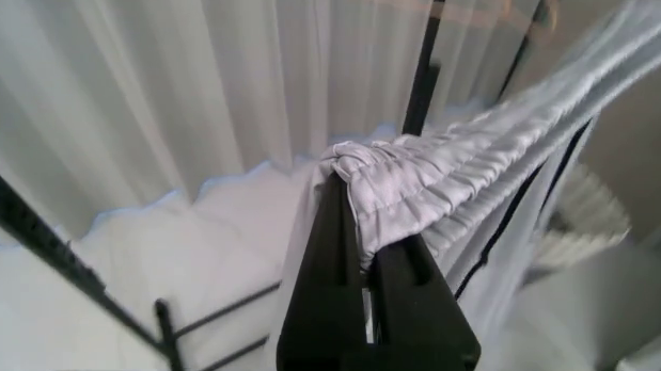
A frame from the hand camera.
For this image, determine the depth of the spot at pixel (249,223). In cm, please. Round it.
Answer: 134
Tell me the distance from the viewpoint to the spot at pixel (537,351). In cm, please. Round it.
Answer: 105
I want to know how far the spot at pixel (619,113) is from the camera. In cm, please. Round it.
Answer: 127
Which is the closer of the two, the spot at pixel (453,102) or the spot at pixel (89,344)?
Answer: spot at pixel (89,344)
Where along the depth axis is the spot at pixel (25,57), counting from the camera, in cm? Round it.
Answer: 88
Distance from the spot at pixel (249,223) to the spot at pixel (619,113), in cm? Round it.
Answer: 144
